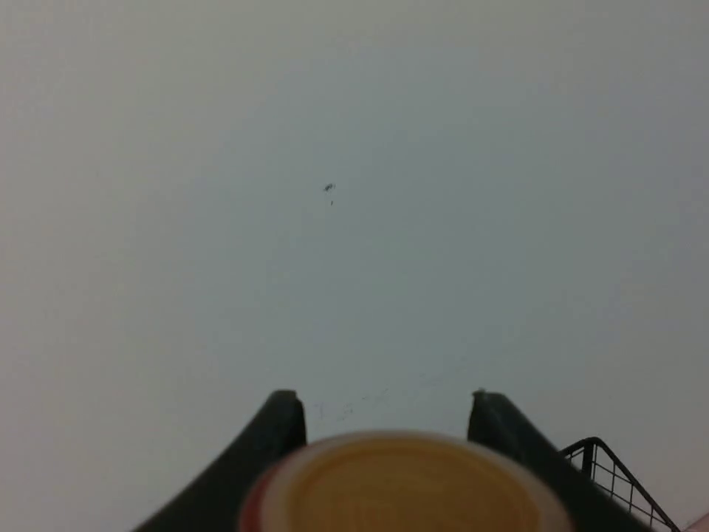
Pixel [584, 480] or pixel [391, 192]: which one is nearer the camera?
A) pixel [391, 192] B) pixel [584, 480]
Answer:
B)
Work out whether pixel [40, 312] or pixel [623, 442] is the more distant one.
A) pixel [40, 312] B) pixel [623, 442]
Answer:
B)
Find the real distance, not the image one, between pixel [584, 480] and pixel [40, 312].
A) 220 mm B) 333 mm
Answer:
A)
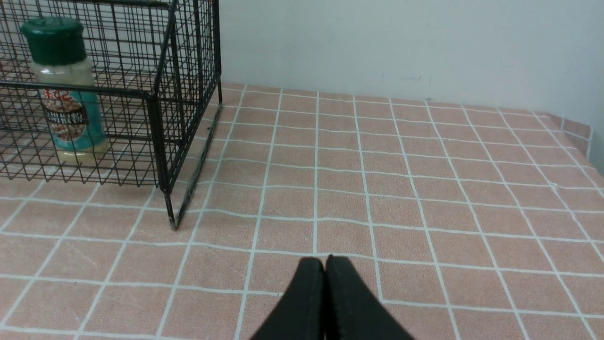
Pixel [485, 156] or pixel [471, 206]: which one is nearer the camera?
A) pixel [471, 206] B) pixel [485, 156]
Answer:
A)
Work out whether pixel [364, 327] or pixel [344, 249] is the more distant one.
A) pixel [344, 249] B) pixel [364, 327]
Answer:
A)
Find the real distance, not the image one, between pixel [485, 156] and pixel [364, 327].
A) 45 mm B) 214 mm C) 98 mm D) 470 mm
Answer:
D)
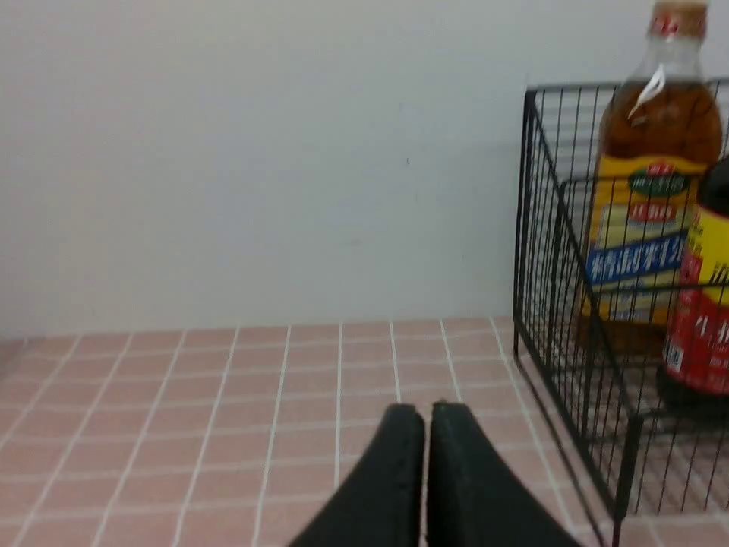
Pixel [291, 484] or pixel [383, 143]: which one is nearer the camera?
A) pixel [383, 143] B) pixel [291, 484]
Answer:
B)
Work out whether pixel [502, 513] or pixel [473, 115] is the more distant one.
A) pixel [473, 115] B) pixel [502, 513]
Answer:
A)
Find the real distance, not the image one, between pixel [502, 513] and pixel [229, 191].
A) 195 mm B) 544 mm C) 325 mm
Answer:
B)
